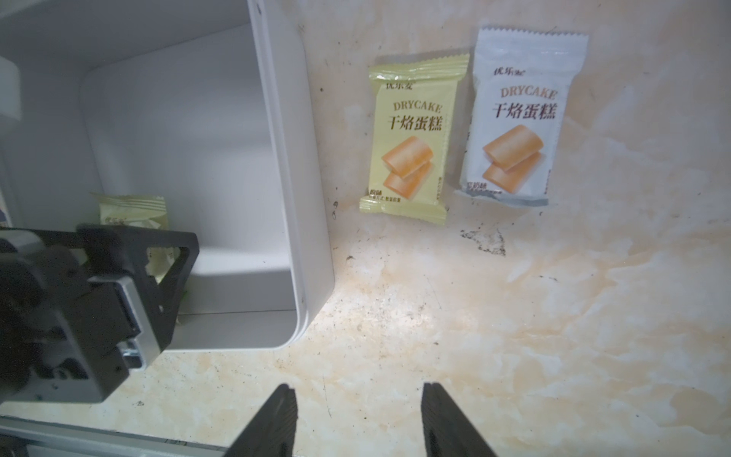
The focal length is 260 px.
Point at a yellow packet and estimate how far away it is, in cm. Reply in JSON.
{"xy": [415, 89], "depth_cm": 14.4}
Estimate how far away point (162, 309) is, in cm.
13.7
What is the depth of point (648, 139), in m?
0.140
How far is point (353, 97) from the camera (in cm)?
16.3
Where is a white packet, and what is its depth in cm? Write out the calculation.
Location: (526, 67)
Opposite edges: (473, 111), (561, 121)
Span in the image = √((561 − 473)² + (121 − 111)²) = 89 px
Real span ≈ 4.5 cm
Distance from the camera = focal length × real span / span in the image = 260 × 4.5 / 89 = 13.1 cm
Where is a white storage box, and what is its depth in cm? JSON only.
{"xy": [166, 89], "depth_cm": 17.8}
